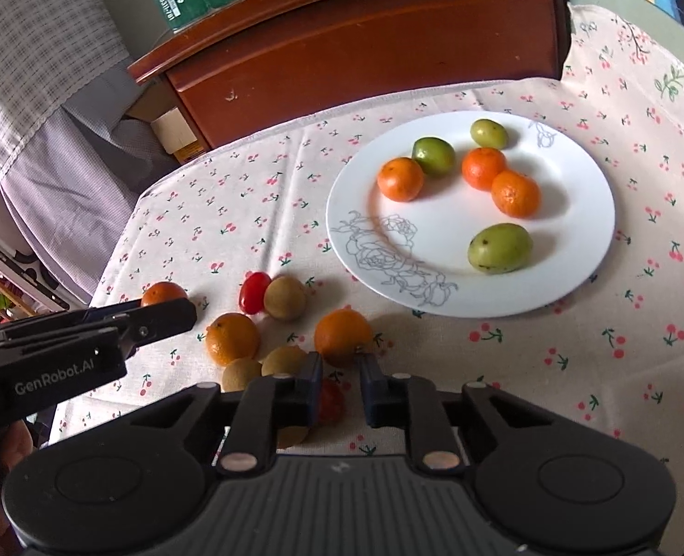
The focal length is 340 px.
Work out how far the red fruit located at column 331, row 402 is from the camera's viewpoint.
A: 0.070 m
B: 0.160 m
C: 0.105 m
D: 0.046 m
B
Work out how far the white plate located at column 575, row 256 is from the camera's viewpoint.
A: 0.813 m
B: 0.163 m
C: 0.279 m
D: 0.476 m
B
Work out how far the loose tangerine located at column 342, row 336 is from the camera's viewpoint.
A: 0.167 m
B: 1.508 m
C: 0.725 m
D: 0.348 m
A
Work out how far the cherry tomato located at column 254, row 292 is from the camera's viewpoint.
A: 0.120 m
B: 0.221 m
B
